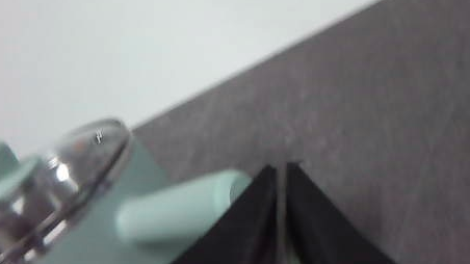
- With zero at the image's left edge, would a horizontal ruler reading at the steamer handle at column 183, row 204 exceed one at the lid at column 37, row 204?
= yes
- In the camera view, is neither 'the gripper is left of the lid at column 37, row 204' nor 'the lid at column 37, row 204 is right of the gripper' false?
= no
